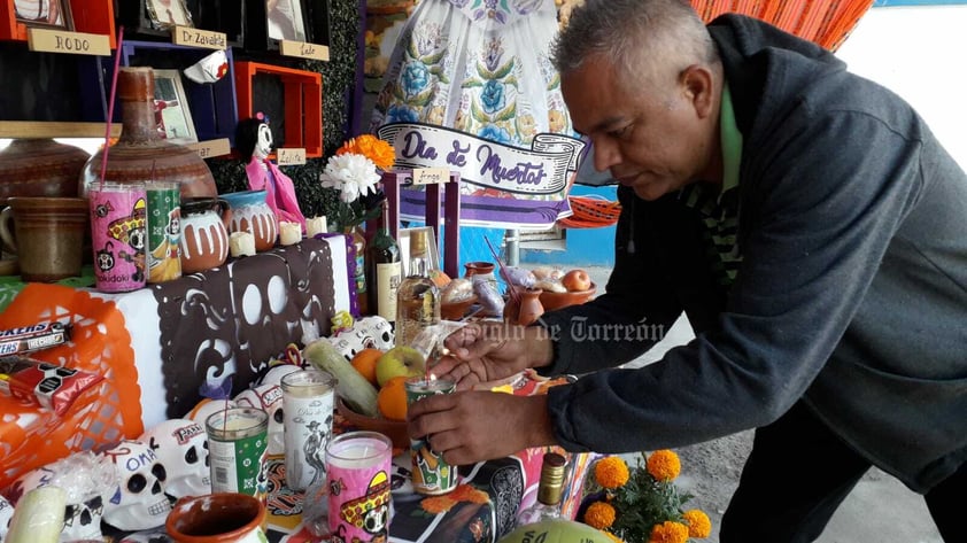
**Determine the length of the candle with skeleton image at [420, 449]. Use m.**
0.16 m

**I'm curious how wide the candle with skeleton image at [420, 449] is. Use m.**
0.07 m

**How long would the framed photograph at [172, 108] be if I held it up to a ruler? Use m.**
0.15 m

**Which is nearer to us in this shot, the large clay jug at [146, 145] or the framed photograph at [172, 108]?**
the large clay jug

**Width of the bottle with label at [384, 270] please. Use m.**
0.08 m

